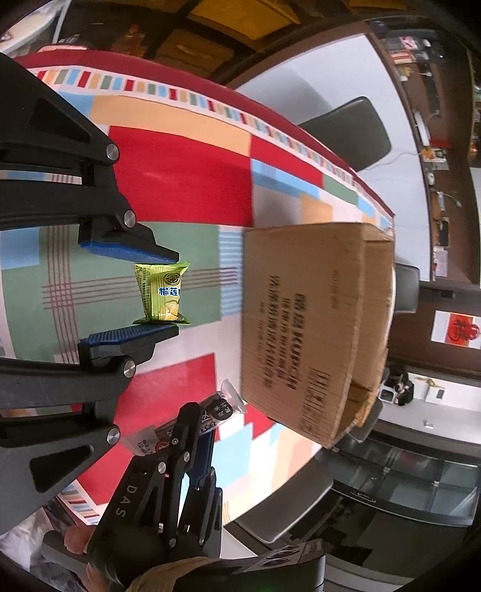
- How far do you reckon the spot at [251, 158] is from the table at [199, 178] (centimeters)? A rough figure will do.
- 10 centimeters
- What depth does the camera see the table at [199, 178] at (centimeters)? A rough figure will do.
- 23 centimeters.
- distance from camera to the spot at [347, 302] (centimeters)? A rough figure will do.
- It's roughly 18 centimeters from the lens.
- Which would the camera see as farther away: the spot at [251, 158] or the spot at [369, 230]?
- The more distant is the spot at [251, 158].
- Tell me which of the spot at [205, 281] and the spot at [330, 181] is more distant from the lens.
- It would be the spot at [330, 181].
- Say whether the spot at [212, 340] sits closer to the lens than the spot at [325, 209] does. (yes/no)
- Yes.
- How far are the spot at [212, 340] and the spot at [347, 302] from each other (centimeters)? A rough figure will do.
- Around 16 centimeters, point to point.
